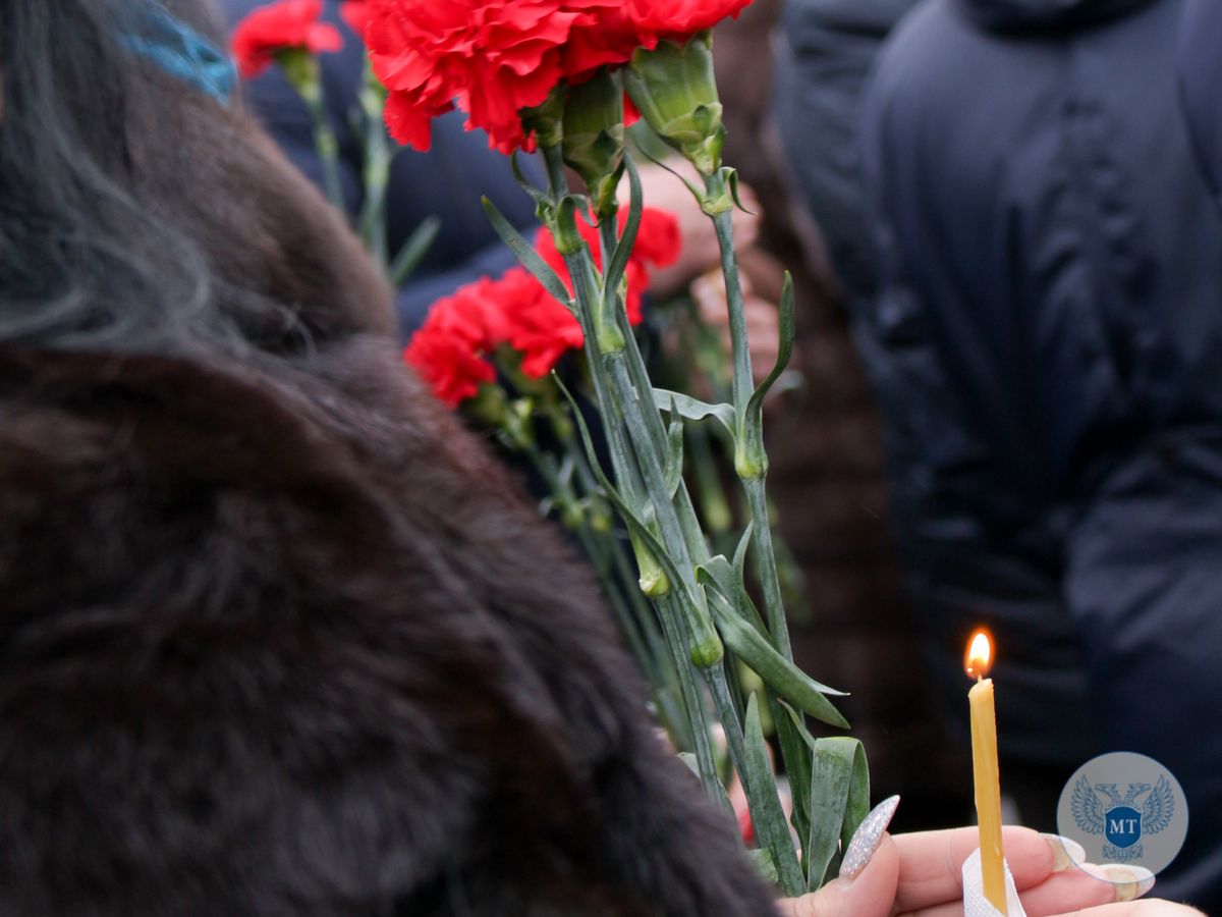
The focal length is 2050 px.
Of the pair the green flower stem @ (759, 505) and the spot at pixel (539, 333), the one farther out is the spot at pixel (539, 333).
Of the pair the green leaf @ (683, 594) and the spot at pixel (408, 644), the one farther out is the green leaf @ (683, 594).
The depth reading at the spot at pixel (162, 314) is 0.509 metres.
